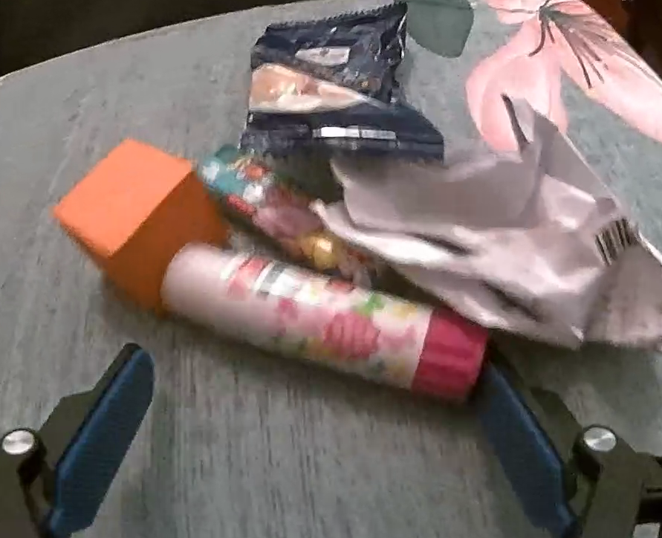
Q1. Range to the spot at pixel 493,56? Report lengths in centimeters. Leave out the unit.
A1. 19.6

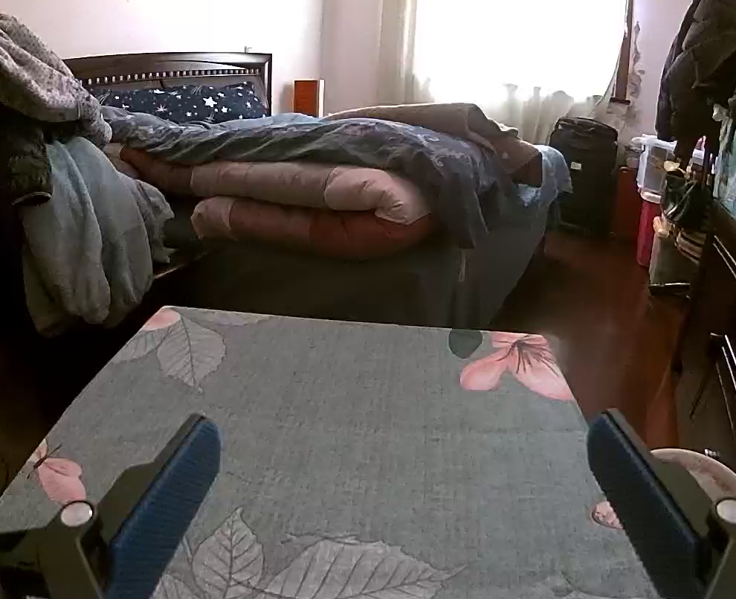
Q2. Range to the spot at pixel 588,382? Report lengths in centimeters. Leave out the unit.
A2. 138.1

